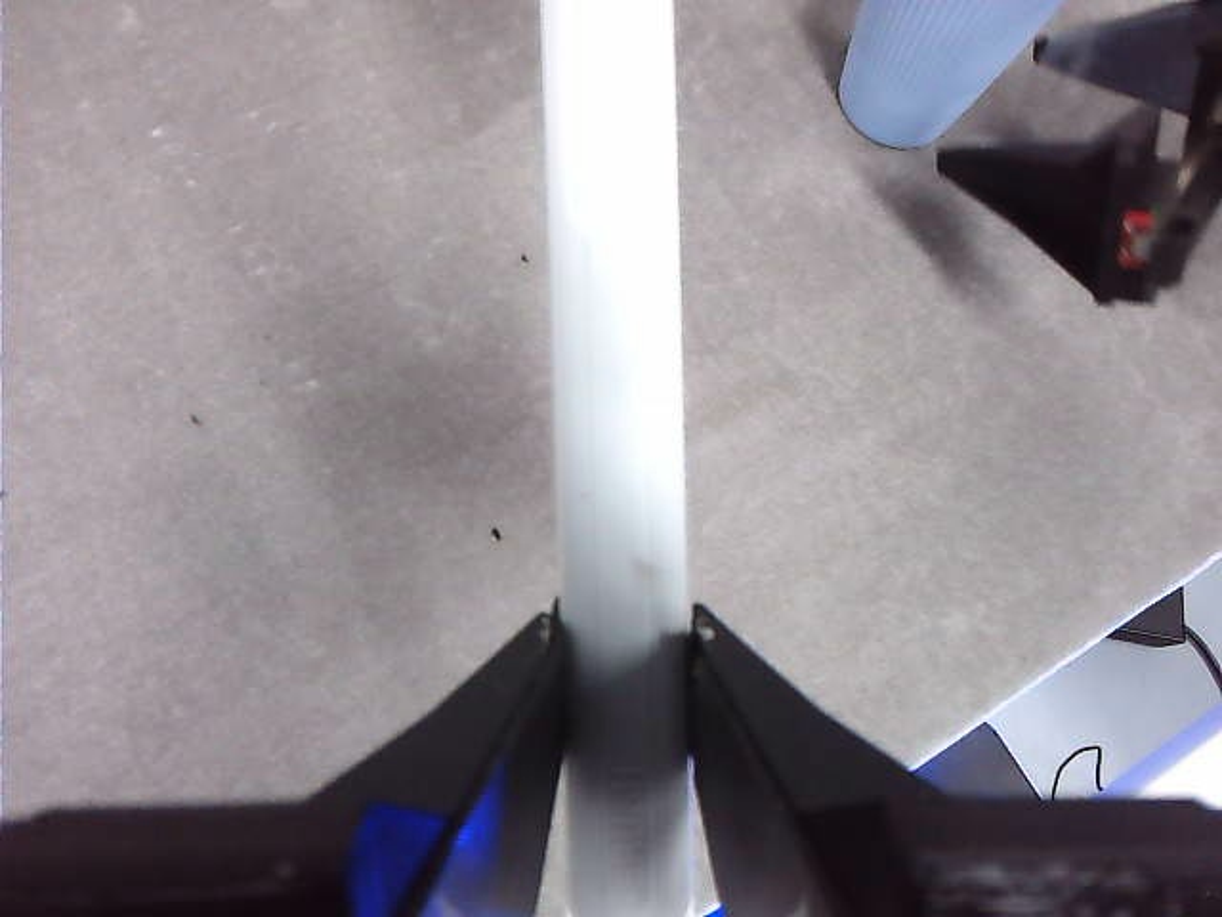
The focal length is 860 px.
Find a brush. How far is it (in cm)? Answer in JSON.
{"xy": [615, 325], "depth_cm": 11.5}
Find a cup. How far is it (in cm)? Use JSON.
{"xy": [934, 67], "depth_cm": 35.0}
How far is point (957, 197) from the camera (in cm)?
40.8
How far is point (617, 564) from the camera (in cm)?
11.5
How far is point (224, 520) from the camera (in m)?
0.328
